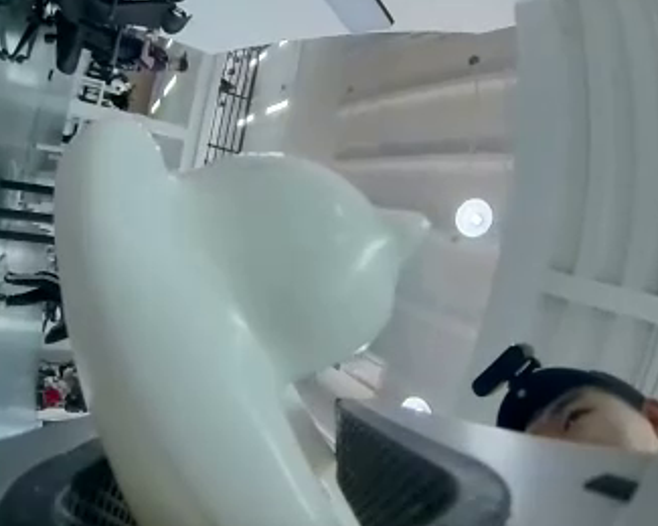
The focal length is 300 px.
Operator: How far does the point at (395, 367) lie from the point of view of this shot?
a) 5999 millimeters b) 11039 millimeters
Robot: a)
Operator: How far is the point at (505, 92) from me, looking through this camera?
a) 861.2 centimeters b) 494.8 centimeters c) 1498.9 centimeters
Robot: b)
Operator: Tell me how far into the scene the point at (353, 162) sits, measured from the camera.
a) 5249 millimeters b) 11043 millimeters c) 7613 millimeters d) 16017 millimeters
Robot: c)
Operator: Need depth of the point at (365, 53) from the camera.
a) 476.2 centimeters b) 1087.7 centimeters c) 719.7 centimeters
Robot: c)
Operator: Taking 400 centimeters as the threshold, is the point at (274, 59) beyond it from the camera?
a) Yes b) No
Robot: a)
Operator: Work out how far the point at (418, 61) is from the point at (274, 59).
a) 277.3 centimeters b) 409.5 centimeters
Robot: b)
